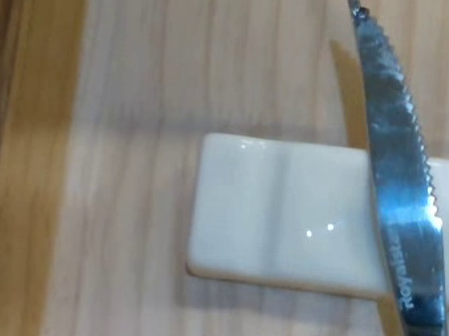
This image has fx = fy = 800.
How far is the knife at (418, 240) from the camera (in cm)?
23.6
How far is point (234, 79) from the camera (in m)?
0.277
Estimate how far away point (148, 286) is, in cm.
26.7
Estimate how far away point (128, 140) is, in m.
0.278
